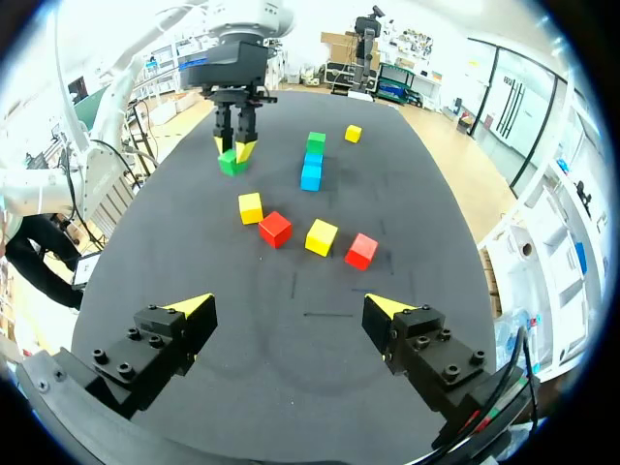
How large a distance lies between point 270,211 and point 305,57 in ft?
13.97

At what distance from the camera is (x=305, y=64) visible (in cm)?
312.1

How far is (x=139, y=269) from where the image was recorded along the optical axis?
9.08 inches

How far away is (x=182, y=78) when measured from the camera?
170mm

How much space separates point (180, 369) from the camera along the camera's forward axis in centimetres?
5.7

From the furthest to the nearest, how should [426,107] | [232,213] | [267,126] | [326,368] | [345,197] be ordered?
[426,107], [267,126], [345,197], [232,213], [326,368]

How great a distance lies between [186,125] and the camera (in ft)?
7.03

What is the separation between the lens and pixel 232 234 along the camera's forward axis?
277 mm

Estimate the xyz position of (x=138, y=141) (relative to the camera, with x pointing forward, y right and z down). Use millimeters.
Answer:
(1174, -1273, -673)

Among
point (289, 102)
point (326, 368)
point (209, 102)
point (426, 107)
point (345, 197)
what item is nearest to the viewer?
point (326, 368)

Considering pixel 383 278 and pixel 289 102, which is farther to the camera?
pixel 289 102

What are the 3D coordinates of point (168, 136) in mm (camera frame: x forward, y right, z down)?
(1993, -1589, -1109)

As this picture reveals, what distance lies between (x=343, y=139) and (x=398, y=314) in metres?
0.46

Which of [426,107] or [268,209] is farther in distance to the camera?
[426,107]

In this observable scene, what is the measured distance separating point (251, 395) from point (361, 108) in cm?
80.7

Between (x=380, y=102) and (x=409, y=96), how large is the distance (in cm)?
101.9

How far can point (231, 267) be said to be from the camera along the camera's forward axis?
0.810 feet

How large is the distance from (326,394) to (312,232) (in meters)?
0.19

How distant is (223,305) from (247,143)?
215mm

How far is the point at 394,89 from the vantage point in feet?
10.11

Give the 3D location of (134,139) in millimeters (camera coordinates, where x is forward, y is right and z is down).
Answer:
(1146, -1304, -697)

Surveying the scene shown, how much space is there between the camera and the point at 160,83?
10.176ft

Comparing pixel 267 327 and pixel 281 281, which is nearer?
pixel 267 327
